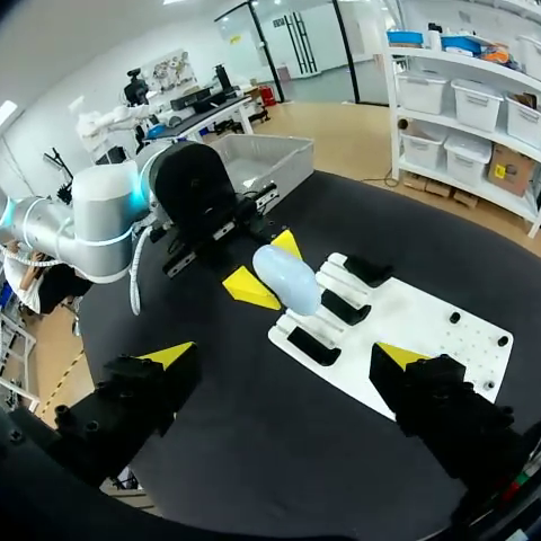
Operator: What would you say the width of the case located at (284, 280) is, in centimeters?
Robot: Roughly 2.7 cm
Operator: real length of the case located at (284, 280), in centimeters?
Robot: Roughly 5.7 cm
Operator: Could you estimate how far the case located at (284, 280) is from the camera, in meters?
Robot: Roughly 0.149 m
